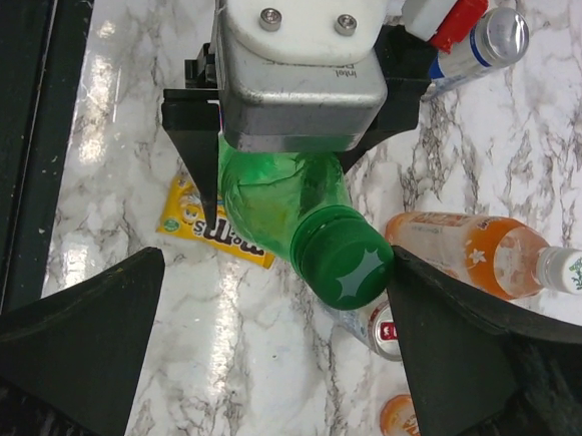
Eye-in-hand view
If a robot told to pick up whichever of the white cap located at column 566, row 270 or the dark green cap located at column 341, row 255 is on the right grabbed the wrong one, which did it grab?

the dark green cap

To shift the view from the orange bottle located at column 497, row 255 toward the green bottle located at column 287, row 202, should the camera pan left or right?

left

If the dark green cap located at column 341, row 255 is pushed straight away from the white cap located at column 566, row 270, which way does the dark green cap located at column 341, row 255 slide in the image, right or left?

left

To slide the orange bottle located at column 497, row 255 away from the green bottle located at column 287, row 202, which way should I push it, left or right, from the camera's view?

right

